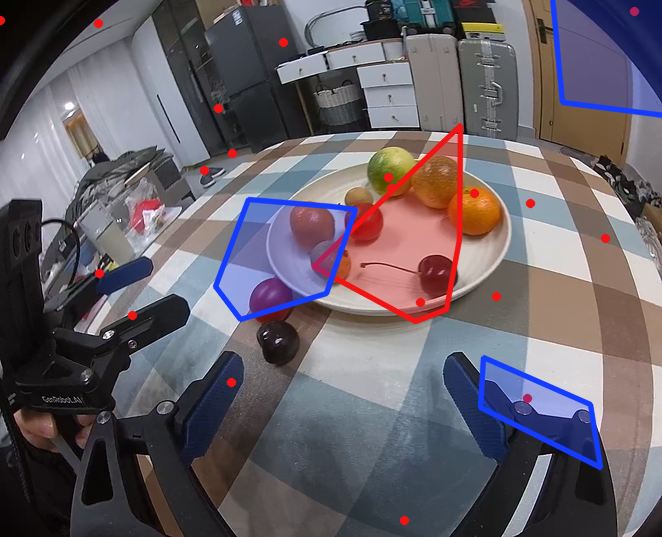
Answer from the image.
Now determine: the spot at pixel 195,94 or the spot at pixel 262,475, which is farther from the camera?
spot at pixel 195,94
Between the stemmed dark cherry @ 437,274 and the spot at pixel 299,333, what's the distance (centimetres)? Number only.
11.1
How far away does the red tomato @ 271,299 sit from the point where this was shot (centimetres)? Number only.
18.5
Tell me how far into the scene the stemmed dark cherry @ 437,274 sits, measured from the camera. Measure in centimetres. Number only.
16.6
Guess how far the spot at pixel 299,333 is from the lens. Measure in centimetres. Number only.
19.2
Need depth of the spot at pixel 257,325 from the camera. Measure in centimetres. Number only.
20.8
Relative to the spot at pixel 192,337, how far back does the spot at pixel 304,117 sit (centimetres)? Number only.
185.6
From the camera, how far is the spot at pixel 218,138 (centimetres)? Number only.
258.1
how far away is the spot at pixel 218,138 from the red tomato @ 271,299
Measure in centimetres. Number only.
344.0
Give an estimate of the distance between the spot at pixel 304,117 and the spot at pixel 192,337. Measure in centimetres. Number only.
252.4
